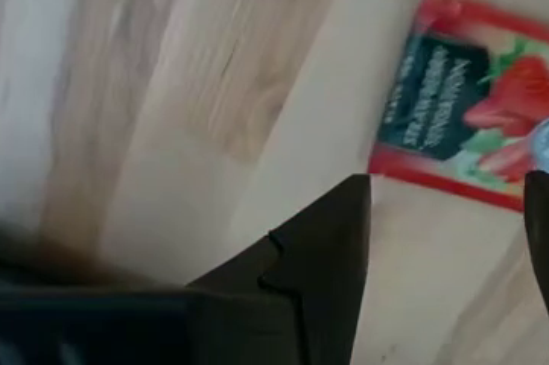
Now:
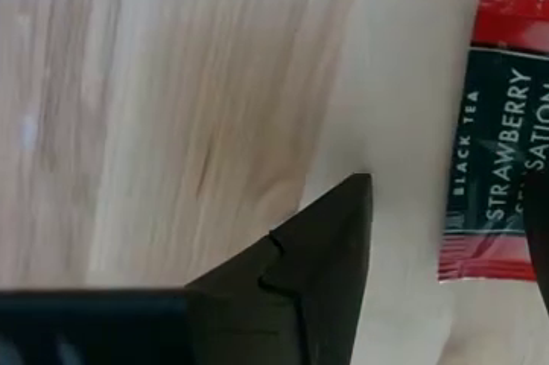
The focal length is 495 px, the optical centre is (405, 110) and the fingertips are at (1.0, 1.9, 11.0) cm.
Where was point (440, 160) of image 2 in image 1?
[377, 93]
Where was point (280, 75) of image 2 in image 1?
[287, 14]
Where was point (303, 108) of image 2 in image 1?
[298, 40]
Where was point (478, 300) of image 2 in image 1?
[392, 188]
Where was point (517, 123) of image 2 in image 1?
[435, 82]
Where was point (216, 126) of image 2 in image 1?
[241, 35]
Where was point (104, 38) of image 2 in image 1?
out of view
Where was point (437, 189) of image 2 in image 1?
[372, 112]
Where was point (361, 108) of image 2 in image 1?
[332, 51]
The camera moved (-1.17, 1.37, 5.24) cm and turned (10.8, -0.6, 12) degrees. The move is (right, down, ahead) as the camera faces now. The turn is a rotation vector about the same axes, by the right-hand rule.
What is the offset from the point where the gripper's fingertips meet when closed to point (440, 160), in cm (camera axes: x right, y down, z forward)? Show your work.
In image 1: (377, 93)
Lens distortion: small
Without the rotation = (377, 93) rotated by (-10.8, 0.6, -12) degrees = (389, 192)
Shift in x = 389 − 440 = -51 px
Pixels from centre = 389 − 405 = -16 px
Depth = (focal length × move right − pixels from centre × move ahead) / shift = (495 × (-1.17) − (-16) × 5.24) / (-51) = (-579.15 − (-83.84)) / (-51) = -495.31 / (-51) = 9.7 cm
Right of the camera = (x − centre x) × depth / focal length = (440 − 405) × 9.7 / 495 = 0.7 cm
Down from the camera = (y − centre y) × depth / focal length = (160 − 110) × 9.7 / 495 = 1.0 cm
From the fingertips = (right, down, depth) − fingertips = (0.7, 1.0, 9.7) − (1.0, 1.9, 11.0) = (-0.3, -0.9, -1.3) cm
Between the fingers? maybe
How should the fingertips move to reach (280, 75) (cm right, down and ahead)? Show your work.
In image 1: (287, 14)
Lens distortion: small
Without the rotation = (287, 14) rotated by (-10.8, 0.6, -12) degrees = (287, 133)
Shift in y = 133 − 75 = 58 px
Pixels from centre = 133 − 110 = 23 px
Depth = (focal length × move down − pixels from centre × move ahead) / shift = (495 × 1.37 − 23 × 5.24) / 58 = (678.15 − 120.52) / 58 = 557.63 / 58 = 9.6 cm
Right of the camera = (x − centre x) × depth / focal length = (280 − 405) × 9.6 / 495 = -2.4 cm
Down from the camera = (y − centre y) × depth / focal length = (75 − 110) × 9.6 / 495 = -0.7 cm
From the fingertips = (right, down, depth) − fingertips = (-2.4, -0.7, 9.6) − (1.0, 1.9, 11.0) = (-3.4, -2.6, -1.4) cm
Between the fingers? no
